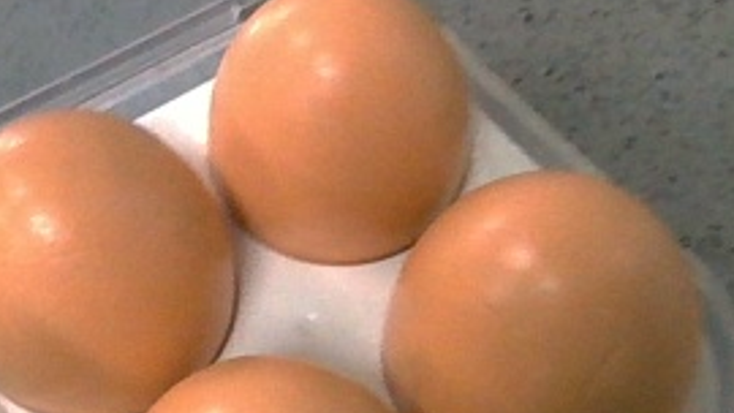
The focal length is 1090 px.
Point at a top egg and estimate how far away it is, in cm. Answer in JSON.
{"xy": [338, 115], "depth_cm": 15.8}
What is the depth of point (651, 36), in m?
0.245
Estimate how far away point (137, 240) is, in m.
0.144
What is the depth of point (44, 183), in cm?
14.2
